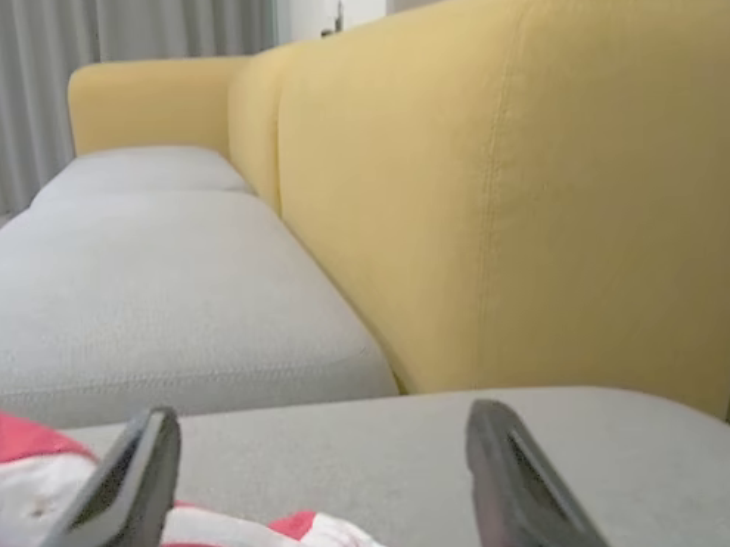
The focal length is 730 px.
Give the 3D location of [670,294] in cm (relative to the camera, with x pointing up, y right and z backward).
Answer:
(-2.1, 28.0, -69.3)

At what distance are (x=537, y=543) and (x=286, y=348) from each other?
0.648 metres

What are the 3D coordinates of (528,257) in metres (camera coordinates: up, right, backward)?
(0.012, 0.141, -0.652)

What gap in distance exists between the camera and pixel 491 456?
94mm

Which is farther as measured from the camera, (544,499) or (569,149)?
(569,149)

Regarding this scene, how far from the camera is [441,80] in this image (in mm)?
711

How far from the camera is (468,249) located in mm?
673

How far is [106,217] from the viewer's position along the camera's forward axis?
1.233 meters

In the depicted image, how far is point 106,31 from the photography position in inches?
136.00

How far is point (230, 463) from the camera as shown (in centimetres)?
40.9

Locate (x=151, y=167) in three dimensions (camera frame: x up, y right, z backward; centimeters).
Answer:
(29.9, -60.9, -208.5)

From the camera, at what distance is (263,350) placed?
706 mm

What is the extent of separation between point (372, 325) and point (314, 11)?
201.8cm

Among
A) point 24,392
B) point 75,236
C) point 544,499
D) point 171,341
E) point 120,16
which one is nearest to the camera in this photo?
point 544,499

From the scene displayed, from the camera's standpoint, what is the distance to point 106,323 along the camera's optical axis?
73.2 centimetres

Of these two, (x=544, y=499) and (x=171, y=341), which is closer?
(x=544, y=499)

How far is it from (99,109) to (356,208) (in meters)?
2.212

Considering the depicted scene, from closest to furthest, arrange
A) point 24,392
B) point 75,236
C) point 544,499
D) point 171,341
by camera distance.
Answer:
1. point 544,499
2. point 24,392
3. point 171,341
4. point 75,236

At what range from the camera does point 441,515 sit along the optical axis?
36.2cm

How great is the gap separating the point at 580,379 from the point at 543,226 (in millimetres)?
153

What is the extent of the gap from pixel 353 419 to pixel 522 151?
0.284 meters

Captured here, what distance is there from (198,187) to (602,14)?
1279 millimetres

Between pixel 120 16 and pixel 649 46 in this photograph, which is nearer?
pixel 649 46
